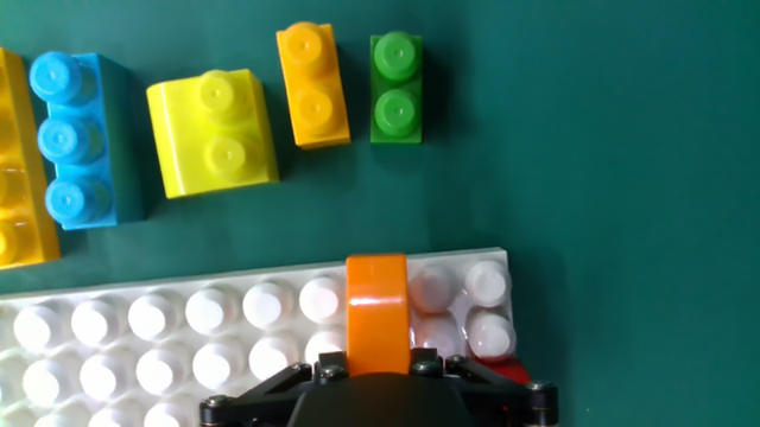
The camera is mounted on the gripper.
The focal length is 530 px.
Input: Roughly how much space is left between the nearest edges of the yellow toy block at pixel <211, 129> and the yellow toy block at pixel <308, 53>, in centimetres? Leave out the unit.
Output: 1.7
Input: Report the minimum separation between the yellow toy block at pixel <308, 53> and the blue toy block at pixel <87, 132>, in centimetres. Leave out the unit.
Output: 9.9
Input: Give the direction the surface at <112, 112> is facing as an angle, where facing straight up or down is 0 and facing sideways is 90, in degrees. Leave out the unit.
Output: 89
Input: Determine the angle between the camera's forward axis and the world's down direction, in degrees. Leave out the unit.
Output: 3
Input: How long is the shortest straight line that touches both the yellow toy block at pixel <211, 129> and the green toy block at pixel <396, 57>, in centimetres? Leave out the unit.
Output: 5.8
